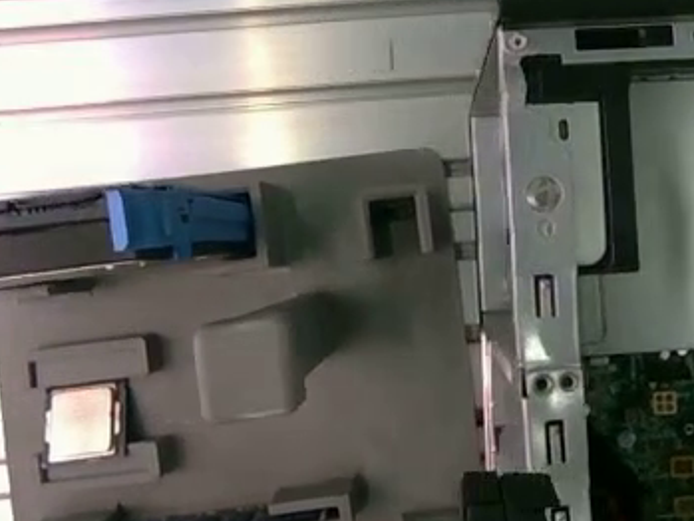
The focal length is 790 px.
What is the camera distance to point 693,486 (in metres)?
0.35

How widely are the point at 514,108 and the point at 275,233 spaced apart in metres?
0.17

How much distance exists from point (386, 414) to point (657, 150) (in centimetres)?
20.5

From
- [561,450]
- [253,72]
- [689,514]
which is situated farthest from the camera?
[253,72]

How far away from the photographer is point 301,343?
24.8 centimetres

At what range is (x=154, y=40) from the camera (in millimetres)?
390

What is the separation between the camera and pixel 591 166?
202 millimetres

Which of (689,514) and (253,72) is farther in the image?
(253,72)

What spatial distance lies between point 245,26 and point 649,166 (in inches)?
9.27

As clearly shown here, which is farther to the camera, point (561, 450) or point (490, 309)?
point (490, 309)

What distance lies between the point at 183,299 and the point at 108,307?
0.116ft

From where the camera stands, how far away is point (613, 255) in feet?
0.67

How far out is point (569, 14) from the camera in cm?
20.2

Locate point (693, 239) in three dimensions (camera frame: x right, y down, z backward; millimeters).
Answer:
(97, -6, -211)

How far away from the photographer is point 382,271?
1.223 ft

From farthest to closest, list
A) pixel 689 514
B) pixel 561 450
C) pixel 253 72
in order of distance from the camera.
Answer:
pixel 253 72
pixel 689 514
pixel 561 450

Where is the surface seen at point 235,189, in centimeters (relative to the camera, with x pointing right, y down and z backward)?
(-4.6, -3.0, -34.3)

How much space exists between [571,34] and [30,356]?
0.940ft

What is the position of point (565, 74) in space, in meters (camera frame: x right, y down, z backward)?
(0.058, -0.050, -0.203)

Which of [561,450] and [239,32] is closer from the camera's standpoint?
[561,450]

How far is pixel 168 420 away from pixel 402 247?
0.14 m

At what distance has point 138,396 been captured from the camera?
0.39 metres

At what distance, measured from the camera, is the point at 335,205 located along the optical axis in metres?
0.37
